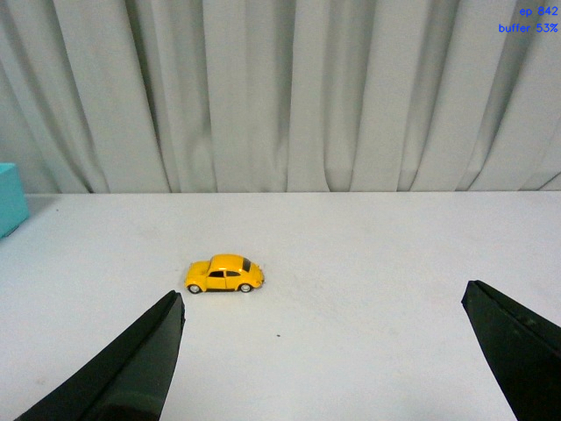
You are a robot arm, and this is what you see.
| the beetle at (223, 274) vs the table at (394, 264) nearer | beetle |
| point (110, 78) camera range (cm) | 53 |
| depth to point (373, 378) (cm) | 33 |
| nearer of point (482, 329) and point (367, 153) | point (482, 329) |
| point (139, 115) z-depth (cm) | 57 |
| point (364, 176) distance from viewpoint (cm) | 64 |
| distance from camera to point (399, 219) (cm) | 59 |
